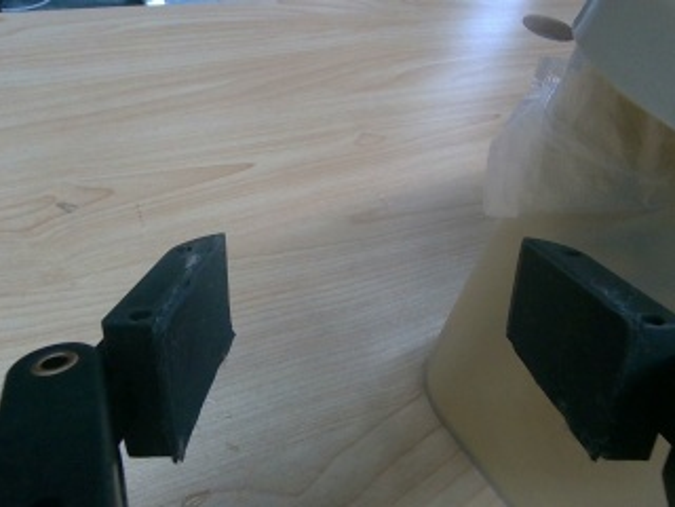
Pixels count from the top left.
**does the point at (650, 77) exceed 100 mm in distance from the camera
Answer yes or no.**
No

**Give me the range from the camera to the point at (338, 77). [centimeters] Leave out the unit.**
31.7

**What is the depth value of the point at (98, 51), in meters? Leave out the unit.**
0.297

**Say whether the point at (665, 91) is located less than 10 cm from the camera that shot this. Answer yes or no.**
Yes

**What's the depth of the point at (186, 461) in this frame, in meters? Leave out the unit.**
0.153

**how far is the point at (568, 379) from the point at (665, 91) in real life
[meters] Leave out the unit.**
0.050

